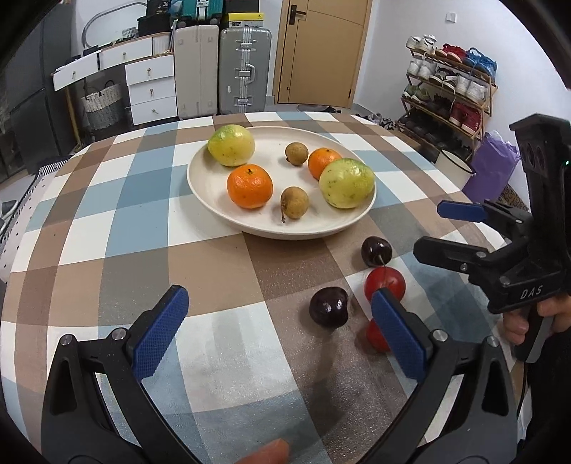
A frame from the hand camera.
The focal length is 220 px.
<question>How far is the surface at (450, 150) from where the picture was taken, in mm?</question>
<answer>1251 mm</answer>
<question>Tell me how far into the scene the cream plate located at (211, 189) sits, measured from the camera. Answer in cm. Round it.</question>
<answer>25 cm</answer>
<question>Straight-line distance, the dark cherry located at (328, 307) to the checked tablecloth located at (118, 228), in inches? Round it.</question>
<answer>9 in</answer>
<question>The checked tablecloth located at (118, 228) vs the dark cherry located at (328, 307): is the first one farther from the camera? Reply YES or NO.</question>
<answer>YES</answer>
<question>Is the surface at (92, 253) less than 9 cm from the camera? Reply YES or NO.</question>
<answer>NO</answer>
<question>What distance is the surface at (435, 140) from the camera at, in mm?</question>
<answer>1306 mm</answer>
